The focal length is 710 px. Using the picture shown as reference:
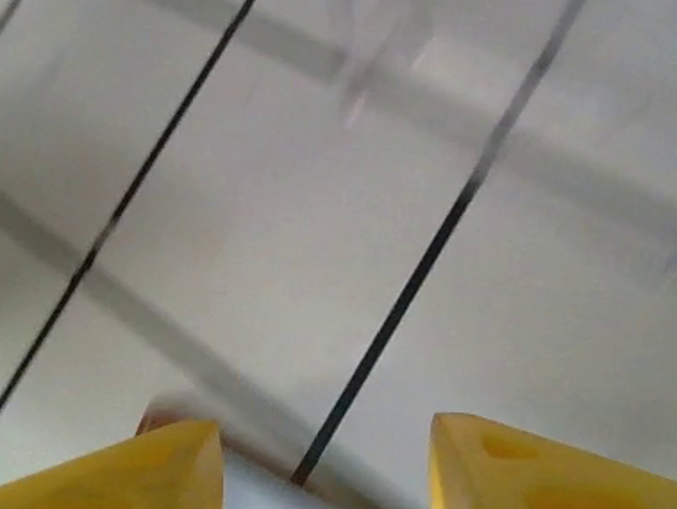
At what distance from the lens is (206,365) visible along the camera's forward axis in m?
0.213

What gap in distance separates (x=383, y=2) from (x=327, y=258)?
83 mm

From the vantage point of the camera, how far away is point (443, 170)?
0.202m

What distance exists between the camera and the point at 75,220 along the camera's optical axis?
9.40 inches

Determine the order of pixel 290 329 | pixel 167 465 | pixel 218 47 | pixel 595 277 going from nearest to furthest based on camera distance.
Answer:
pixel 167 465, pixel 595 277, pixel 290 329, pixel 218 47

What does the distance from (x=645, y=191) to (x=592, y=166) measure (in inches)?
0.57

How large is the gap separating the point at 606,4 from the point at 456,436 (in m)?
0.155

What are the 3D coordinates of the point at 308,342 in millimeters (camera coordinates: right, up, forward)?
(-9, -25, 205)

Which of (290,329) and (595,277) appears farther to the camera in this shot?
(290,329)

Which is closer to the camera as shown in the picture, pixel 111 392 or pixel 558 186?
pixel 558 186

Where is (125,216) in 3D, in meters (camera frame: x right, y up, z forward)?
(-0.071, 0.013, 0.233)

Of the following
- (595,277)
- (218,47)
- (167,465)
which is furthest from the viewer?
(218,47)

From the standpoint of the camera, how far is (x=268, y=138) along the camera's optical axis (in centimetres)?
22.2

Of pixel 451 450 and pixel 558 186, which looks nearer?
pixel 451 450

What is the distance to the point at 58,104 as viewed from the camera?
25.2cm

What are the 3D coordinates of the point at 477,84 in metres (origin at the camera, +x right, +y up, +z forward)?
(0.040, 0.049, 0.202)

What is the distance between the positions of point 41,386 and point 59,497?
173 millimetres

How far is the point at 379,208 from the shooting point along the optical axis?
206mm

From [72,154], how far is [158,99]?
0.123 feet

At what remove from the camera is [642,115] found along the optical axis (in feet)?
0.611

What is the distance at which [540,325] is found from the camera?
0.186 metres

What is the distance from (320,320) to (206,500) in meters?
0.120

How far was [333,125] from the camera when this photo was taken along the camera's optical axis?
0.707 feet
